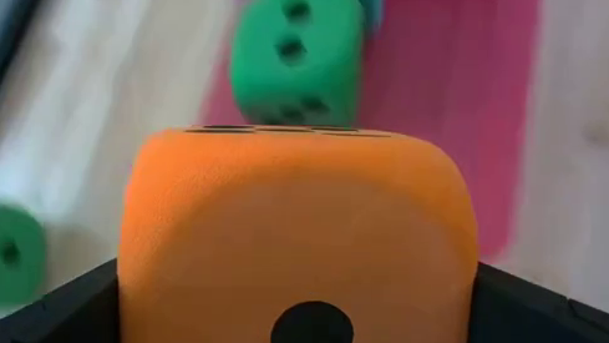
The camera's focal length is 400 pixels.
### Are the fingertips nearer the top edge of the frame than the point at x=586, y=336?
Yes.

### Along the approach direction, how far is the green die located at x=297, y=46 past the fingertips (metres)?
0.161 m.

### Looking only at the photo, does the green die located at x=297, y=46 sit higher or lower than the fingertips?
Higher.

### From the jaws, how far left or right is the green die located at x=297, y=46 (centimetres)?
1.5 cm right.

